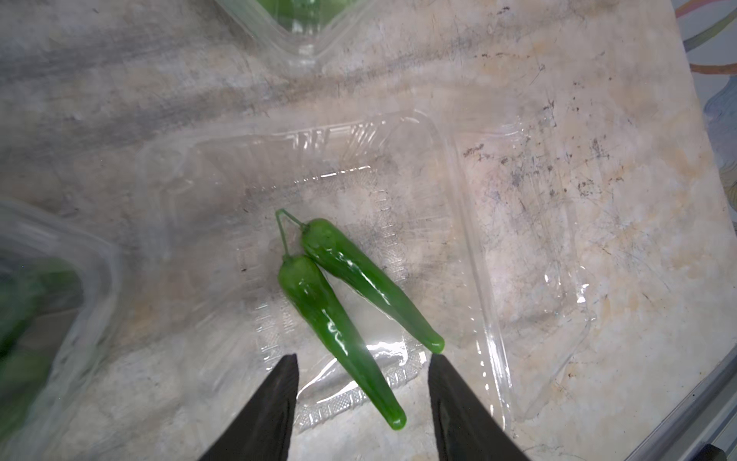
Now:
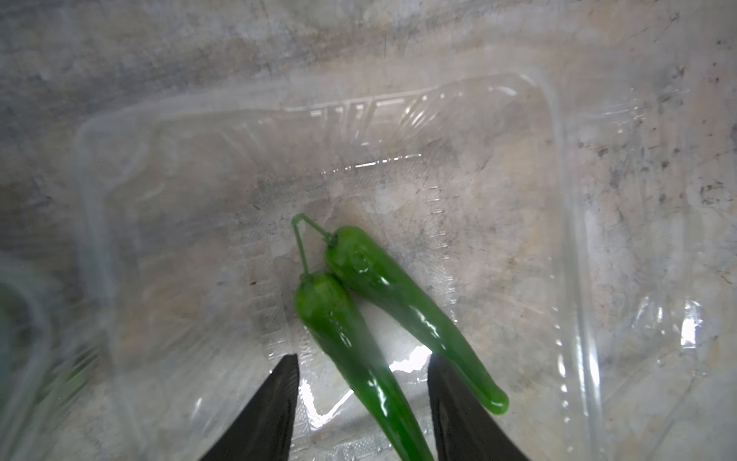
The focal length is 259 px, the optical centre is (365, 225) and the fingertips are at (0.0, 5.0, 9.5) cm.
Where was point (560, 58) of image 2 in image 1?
[466, 96]
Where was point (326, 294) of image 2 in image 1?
[303, 268]
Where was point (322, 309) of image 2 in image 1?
[300, 281]
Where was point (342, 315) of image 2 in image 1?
[317, 286]
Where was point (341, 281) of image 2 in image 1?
[314, 259]
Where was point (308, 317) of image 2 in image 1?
[290, 288]
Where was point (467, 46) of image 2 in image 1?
[398, 89]
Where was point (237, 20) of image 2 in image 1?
[227, 74]
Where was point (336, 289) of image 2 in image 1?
[310, 264]
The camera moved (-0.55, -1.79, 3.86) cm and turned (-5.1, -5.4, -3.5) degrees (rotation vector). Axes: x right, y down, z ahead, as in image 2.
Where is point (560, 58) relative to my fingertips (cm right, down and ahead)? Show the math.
Match in image 1: (466, 96)
Lens distortion: small
With the camera's turn undone = (466, 96) rotated by (5.1, 5.4, 3.5) degrees = (511, 67)
Shift in x = 511 - 560 = -49 px
Pixels from centre = 511 - 365 = 146 px
Depth = (focal length * move right - pixels from centre * move ahead) / shift = (259 * (-0.55) - 146 * 3.86) / (-49) = (-142.45 - 563.56) / (-49) = -706.01 / (-49) = 14.4 cm
Right of the camera ≈ 10.9 cm
Down from the camera ≈ -8.7 cm
From the fingertips = (right, down, depth) - fingertips = (10.9, -8.7, 14.4) - (0.0, 5.0, 9.5) = (10.9, -13.7, 4.9) cm
Between the fingers? no
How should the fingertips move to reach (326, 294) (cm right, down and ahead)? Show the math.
Match in image 1: (303, 268)
Lens distortion: small
With the camera's turn undone = (303, 268) rotated by (5.1, 5.4, 3.5) degrees = (327, 241)
Shift in y = 241 - 294 = -53 px
Pixels from centre = 241 - 225 = 16 px
Depth = (focal length * move down - pixels from centre * move ahead) / shift = (259 * (-1.79) - 16 * 3.86) / (-53) = (-463.61 - 61.76) / (-53) = -525.37 / (-53) = 9.9 cm
Right of the camera = (x - centre x) * depth / focal length = (326 - 365) * 9.9 / 259 = -1.5 cm
Down from the camera = (y - centre y) * depth / focal length = (294 - 225) * 9.9 / 259 = 2.6 cm
From the fingertips = (right, down, depth) - fingertips = (-1.5, 2.6, 9.9) - (0.0, 5.0, 9.5) = (-1.5, -2.4, 0.4) cm
Between the fingers? no
